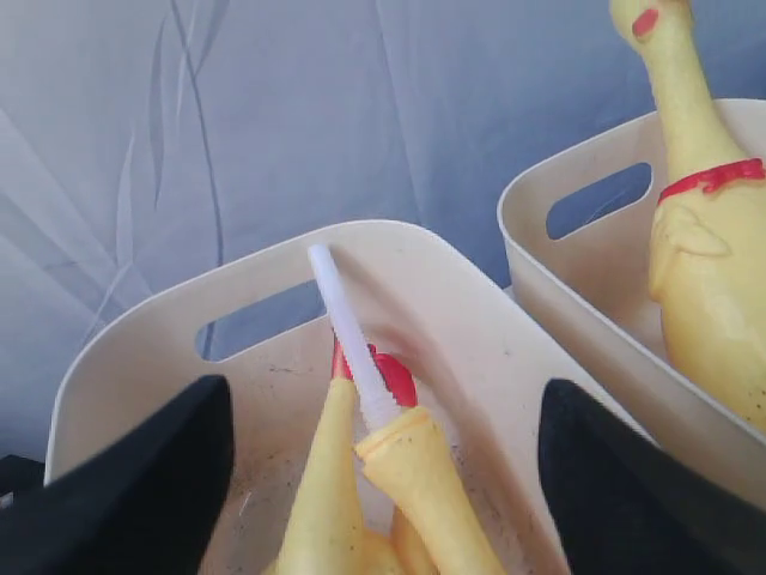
- Gripper needs to go left or right to reach the yellow rubber chicken at (x=709, y=227)?
- Right
- how far ahead along the gripper direction is the yellow rubber chicken at (x=709, y=227)
A rough figure will do.
- About 17 centimeters
